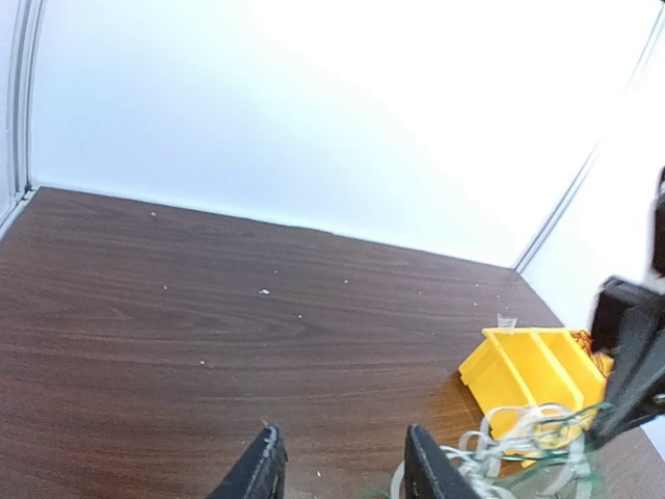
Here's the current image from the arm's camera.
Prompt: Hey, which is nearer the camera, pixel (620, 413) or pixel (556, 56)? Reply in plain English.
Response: Pixel (620, 413) is nearer.

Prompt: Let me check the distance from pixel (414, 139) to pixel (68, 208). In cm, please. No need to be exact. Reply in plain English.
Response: Looks like 58 cm.

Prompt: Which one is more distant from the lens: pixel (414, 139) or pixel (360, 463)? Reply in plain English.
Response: I'd go with pixel (414, 139).

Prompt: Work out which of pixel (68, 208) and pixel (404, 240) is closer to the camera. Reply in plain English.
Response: Pixel (68, 208) is nearer the lens.

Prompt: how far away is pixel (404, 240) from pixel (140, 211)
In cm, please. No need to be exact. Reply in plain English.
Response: Roughly 53 cm.

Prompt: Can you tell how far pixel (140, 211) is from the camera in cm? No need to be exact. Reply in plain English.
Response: I'd say 46 cm.

